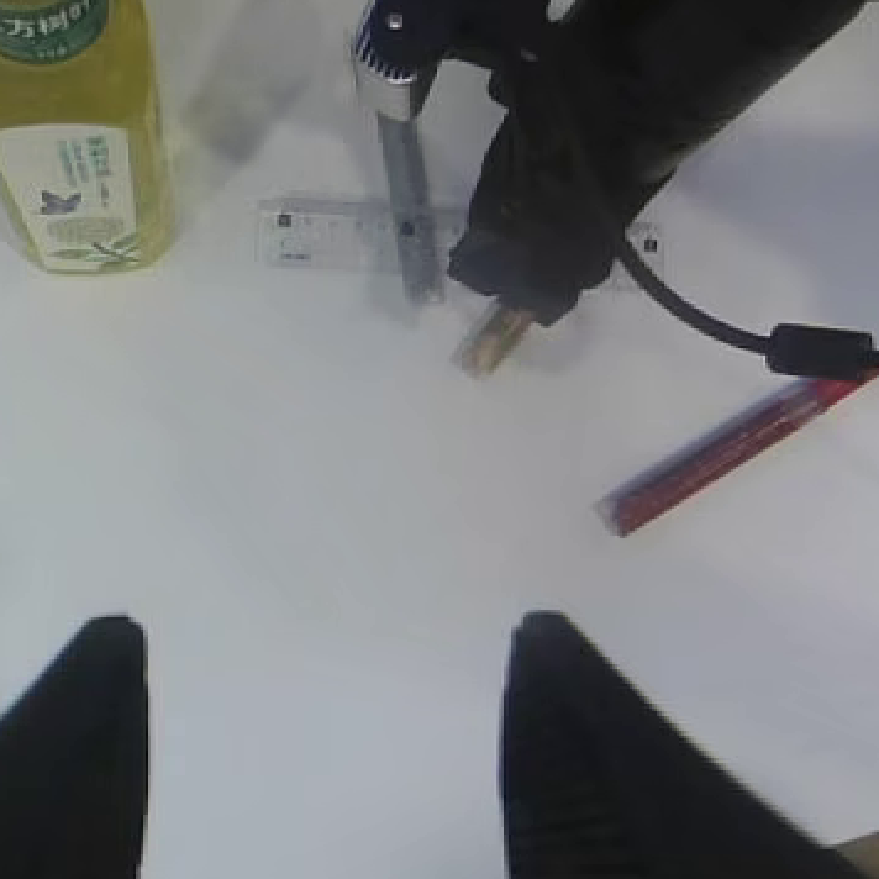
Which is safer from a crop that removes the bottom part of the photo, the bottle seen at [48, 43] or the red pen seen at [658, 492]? the bottle
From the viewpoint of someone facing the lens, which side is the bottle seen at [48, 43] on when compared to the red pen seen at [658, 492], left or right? right
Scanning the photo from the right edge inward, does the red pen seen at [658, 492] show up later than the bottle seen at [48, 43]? no
